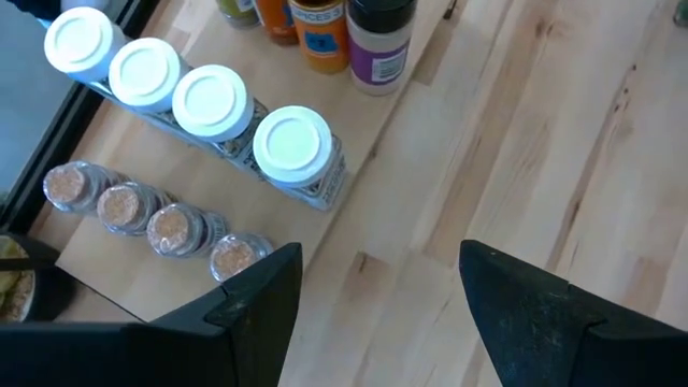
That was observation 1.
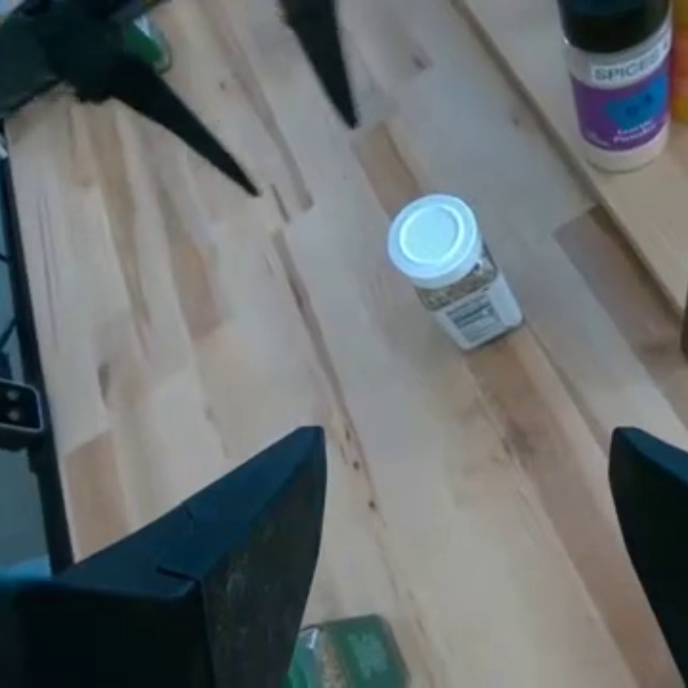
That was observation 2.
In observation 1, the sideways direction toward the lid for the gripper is left.
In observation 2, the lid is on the right.
